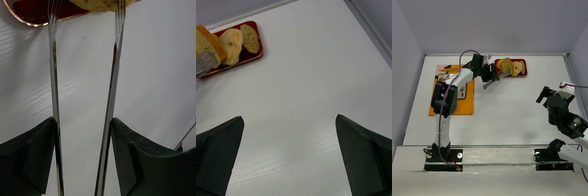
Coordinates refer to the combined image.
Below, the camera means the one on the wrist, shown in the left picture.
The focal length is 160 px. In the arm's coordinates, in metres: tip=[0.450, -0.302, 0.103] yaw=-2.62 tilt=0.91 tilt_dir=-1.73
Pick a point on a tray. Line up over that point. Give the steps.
Tray: pixel (31, 14)
Going straight down, the gripper lands at: (46, 101)
Gap right in the image ≈ -0.015 m
Gap up in the image ≈ 0.101 m
Image right, in the arm's axes = (cos(yaw), sin(yaw)) = (cos(-2.62), sin(-2.62)) = (-0.867, -0.498)
Image up, in the arm's axes = (-sin(yaw), cos(yaw)) = (0.498, -0.867)
Move = gap right × image right + gap up × image up = -0.015 × (-0.867, -0.498) + 0.101 × (0.498, -0.867) = (0.063, -0.080) m
Target = tip + move = (0.450, -0.302) + (0.063, -0.080) = (0.513, -0.382) m
Length of the move = √(0.063² + (-0.080)²) = 0.102 m
Lined up already (within 0.02 m)? 0.102 ≥ 0.02, so no
